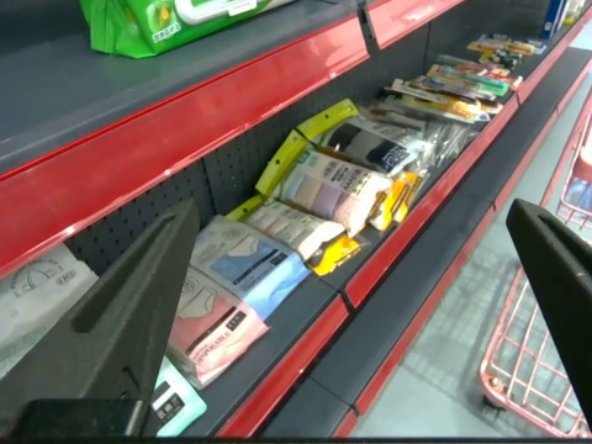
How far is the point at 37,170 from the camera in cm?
20.9

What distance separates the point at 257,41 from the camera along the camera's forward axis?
29.8 cm

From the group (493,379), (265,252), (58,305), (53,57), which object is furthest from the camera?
(493,379)

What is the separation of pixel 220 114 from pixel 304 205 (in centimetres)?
50.1

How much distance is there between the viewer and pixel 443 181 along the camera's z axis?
0.840 meters

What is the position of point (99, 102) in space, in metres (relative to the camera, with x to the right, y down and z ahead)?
(-0.109, -0.066, 0.234)

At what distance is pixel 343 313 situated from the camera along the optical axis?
25.67 inches

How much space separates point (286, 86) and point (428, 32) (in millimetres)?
1045

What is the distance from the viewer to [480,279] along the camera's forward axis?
4.088 feet

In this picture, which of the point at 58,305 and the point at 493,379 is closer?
the point at 58,305

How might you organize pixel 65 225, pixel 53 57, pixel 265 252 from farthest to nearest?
pixel 265 252 > pixel 53 57 > pixel 65 225

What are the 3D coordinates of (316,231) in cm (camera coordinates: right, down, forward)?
(3.4, 1.6, 69.3)

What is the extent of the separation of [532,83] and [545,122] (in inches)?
23.42

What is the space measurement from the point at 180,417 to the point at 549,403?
936mm

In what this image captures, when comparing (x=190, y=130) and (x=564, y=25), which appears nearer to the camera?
(x=190, y=130)

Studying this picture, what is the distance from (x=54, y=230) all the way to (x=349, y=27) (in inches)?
10.90

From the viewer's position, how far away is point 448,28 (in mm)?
1244

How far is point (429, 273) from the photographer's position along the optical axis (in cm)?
111.7

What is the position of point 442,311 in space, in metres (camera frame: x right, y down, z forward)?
(0.430, 0.265, 1.173)

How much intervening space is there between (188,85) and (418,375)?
3.315 feet

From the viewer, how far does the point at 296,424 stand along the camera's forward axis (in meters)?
0.866

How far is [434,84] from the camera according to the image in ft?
3.754

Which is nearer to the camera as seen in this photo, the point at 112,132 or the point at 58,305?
the point at 112,132
